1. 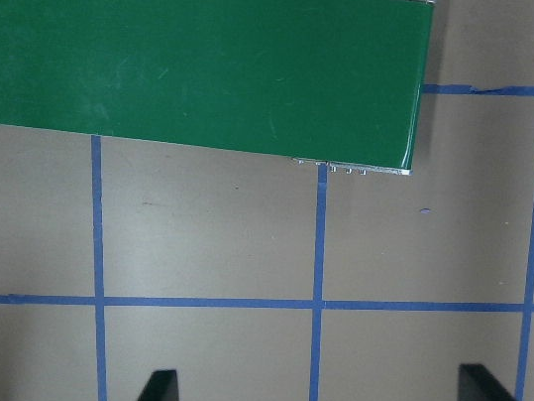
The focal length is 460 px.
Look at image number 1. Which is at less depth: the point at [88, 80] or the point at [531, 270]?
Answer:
The point at [88, 80]
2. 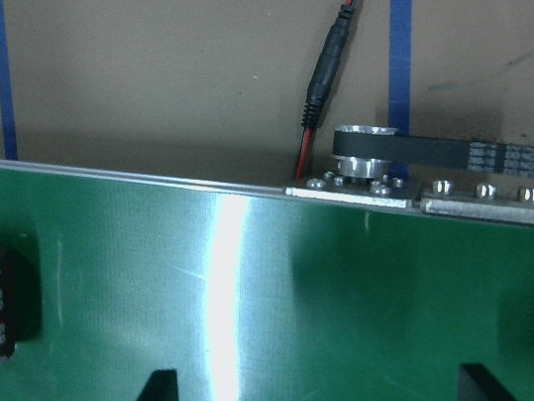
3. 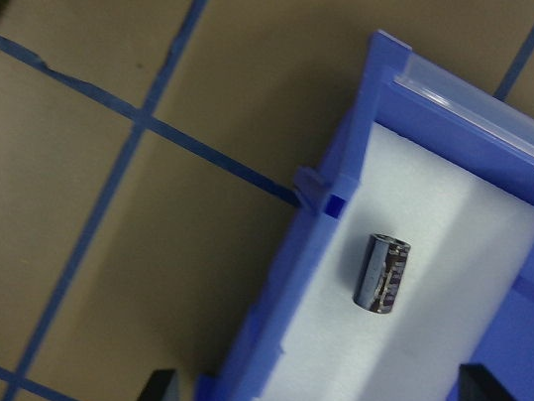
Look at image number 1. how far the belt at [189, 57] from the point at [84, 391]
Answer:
398 millimeters
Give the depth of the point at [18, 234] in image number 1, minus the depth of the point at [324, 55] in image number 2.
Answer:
294 millimeters
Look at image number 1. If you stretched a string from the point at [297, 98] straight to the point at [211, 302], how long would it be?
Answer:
249 millimeters
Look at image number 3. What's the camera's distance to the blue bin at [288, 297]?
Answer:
245 millimeters
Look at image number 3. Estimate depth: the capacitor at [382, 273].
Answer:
340 millimeters
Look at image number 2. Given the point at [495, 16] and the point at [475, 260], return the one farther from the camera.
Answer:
The point at [495, 16]
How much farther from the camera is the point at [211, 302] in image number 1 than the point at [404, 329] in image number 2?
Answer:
353 millimeters
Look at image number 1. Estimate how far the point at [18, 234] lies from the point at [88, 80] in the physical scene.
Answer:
207 millimeters
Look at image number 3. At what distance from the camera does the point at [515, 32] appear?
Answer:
331 millimeters
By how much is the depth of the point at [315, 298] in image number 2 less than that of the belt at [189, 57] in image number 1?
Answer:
242 millimeters
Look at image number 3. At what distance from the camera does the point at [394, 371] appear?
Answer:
378 millimeters
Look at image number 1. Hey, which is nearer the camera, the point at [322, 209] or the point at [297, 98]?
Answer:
The point at [297, 98]
